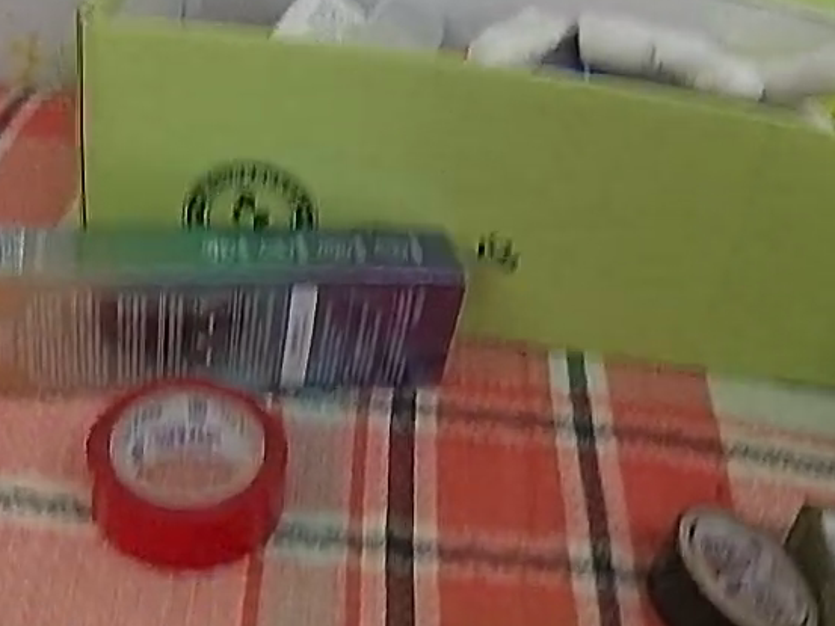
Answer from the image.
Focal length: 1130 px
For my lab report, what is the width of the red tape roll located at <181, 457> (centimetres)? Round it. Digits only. 4
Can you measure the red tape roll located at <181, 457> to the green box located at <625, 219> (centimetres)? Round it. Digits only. 13
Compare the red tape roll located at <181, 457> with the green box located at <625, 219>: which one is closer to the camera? red tape roll
